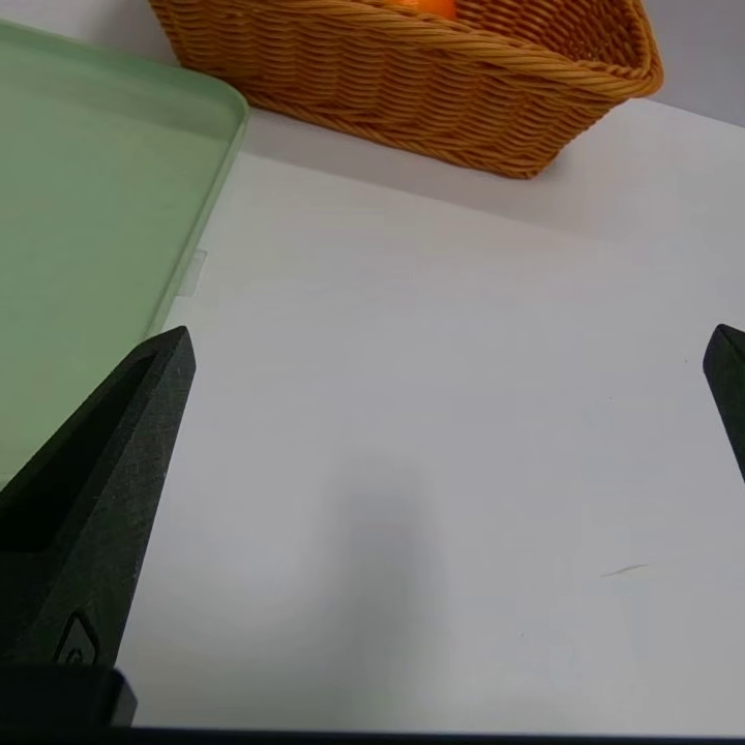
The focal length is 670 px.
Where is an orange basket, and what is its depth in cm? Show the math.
Pixel: (478, 89)
Opposite edges: (239, 88), (656, 88)
Size in the image = 656 − 239 = 417 px
Real size ≈ 22.8 cm
Distance = focal length × real size ÷ size in the image = 670 × 22.8 ÷ 417 = 36.6 cm
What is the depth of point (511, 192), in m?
0.40
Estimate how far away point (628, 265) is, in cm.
38.6
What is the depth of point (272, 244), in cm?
32.8
